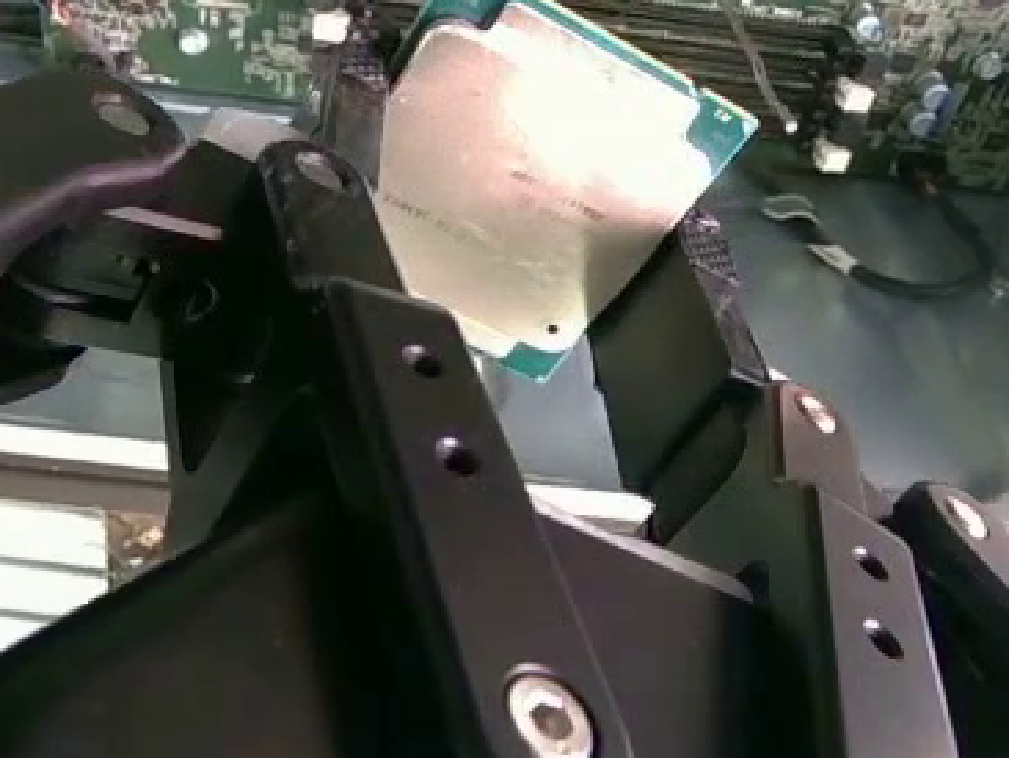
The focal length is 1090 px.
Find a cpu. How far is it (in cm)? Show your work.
Position in the image: (563, 141)
Edges: (386, 98), (650, 253)
Apparent span = √((650 − 386)² + (253 − 98)²) = 306 px
Physical span ≈ 4.2 cm
Depth = focal length × physical span / apparent span = 1090 × 4.2 / 306 = 15.0 cm
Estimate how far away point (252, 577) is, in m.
0.07
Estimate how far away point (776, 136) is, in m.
0.32
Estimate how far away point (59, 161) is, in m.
0.10
